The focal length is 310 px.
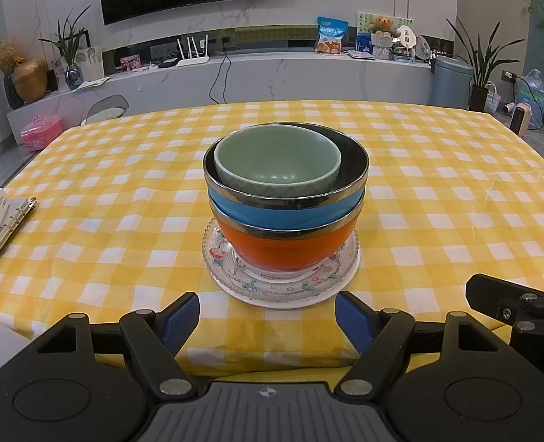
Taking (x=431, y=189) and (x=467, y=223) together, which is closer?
(x=467, y=223)

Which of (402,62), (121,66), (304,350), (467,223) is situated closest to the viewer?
(304,350)

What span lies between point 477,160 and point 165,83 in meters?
1.689

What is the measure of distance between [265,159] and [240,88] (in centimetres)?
160.7

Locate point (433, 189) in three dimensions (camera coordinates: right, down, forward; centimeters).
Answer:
(23.3, -4.5, 39.8)

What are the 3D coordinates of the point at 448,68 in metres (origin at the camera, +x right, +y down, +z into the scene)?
(0.947, -0.815, 1.297)

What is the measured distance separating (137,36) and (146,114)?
1466 mm

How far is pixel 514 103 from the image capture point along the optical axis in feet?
5.372

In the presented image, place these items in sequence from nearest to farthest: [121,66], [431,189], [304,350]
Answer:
[304,350] → [431,189] → [121,66]

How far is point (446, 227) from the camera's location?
0.339 meters

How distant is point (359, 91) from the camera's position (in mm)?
1619

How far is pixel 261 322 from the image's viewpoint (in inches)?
10.06

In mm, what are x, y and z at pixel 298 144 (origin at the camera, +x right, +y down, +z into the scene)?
(20, -57, 222)

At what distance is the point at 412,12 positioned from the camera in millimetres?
1443

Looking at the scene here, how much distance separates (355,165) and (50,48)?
2520 millimetres

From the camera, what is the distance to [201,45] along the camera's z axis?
1638mm

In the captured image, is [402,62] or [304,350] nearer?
[304,350]

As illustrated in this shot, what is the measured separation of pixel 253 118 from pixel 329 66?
119.7 centimetres

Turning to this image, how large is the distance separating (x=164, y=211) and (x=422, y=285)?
12.62 inches

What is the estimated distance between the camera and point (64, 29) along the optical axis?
1481 millimetres

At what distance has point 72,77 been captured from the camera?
63.63 inches

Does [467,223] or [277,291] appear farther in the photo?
[467,223]

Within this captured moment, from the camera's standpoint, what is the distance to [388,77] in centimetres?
154.8
